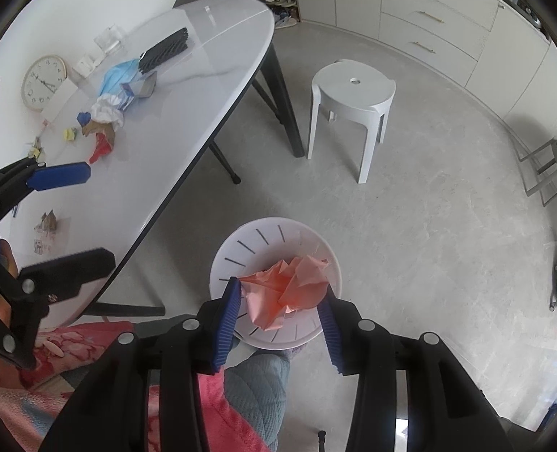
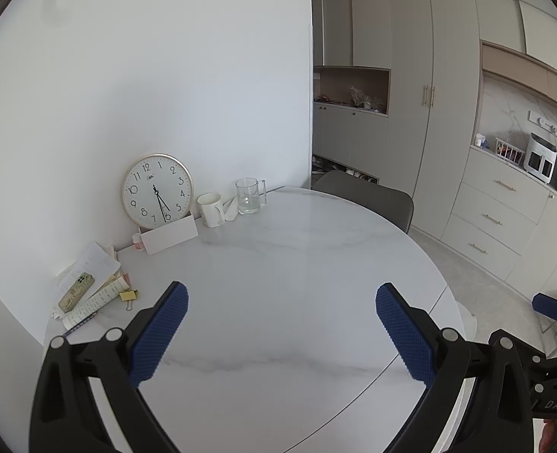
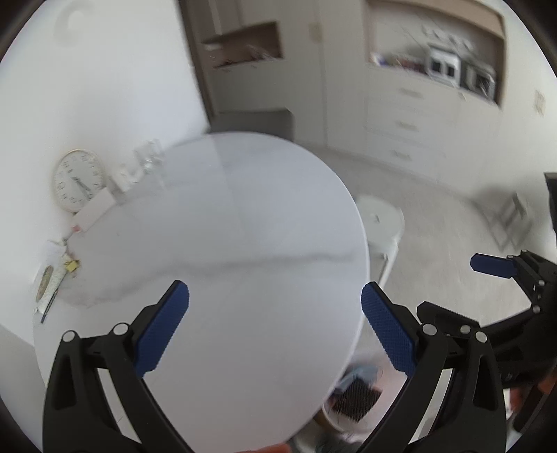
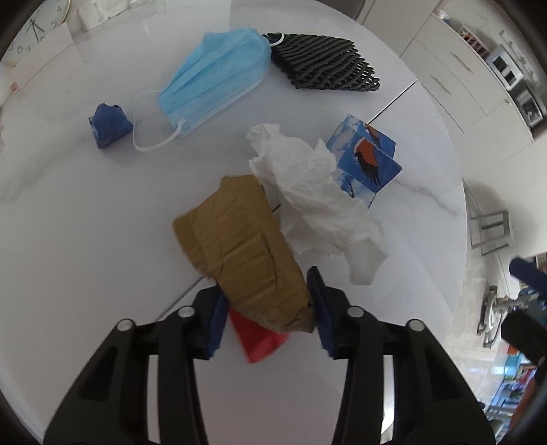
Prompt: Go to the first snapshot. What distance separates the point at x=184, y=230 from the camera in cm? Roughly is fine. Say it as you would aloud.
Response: one hundred five centimetres

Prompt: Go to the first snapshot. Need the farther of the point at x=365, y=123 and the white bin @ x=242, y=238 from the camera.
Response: the point at x=365, y=123

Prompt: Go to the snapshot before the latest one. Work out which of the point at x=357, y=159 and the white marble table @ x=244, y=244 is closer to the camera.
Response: the white marble table @ x=244, y=244

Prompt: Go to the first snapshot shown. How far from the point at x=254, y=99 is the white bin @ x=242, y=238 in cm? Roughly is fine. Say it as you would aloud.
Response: one hundred ten centimetres

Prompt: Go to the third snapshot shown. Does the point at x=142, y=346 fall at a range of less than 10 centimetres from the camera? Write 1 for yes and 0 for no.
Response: 1

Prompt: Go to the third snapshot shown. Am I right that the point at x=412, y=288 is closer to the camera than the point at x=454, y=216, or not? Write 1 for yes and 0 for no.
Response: 1

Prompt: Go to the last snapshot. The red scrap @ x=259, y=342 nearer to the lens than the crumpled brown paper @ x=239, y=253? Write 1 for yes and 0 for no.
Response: 0

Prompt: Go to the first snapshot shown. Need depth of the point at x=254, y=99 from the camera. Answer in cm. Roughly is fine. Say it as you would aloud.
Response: one hundred twenty-one centimetres

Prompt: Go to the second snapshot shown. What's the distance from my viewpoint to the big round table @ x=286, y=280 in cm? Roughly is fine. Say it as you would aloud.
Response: sixty centimetres

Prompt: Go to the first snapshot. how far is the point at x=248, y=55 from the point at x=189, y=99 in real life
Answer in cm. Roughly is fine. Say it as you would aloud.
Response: twelve centimetres

